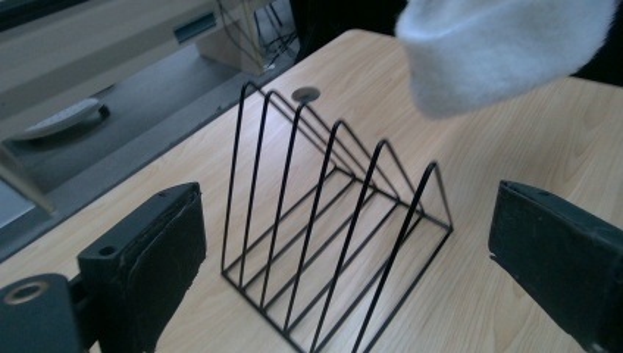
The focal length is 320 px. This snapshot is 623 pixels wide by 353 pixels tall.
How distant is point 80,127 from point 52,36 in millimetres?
704

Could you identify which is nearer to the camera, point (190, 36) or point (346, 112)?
point (346, 112)

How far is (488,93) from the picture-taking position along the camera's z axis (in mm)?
215

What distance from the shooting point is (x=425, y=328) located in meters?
0.278

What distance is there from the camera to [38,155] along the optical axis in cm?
150.1

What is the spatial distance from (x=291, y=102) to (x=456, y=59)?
0.353 m

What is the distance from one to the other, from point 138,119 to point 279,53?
856mm

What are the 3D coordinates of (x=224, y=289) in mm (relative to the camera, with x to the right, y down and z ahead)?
(-89, 114, 324)

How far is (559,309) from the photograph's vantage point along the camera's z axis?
0.072m

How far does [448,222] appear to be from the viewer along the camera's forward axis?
34.6 cm

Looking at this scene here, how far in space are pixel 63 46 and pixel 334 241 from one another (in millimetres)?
1235

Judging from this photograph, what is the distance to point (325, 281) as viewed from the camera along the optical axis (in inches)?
12.45

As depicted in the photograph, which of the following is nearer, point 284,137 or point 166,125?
point 284,137

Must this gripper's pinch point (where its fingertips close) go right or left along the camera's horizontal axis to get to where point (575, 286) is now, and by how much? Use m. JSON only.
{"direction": "right", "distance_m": 0.046}

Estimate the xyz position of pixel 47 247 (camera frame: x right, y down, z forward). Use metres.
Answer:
(-0.322, 0.086, 0.385)

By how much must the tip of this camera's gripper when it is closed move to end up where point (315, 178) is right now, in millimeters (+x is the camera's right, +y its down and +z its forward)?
(-5, -5, 299)

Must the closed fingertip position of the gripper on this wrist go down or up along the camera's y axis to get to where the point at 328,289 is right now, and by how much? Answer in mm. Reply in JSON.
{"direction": "down", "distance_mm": 102}

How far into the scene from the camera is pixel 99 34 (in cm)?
112.8

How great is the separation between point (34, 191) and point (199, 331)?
1.292 m

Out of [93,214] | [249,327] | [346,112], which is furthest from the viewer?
[346,112]

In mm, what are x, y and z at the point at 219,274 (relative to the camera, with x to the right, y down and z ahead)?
(-97, 103, 335)

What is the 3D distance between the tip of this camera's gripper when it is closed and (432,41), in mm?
152

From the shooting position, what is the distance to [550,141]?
0.405 m

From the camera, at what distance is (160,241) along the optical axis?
0.227ft

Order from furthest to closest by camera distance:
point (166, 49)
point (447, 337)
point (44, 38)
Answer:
1. point (166, 49)
2. point (44, 38)
3. point (447, 337)

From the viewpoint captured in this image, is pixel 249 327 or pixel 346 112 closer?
pixel 249 327

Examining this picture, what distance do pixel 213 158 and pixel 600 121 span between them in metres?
0.525
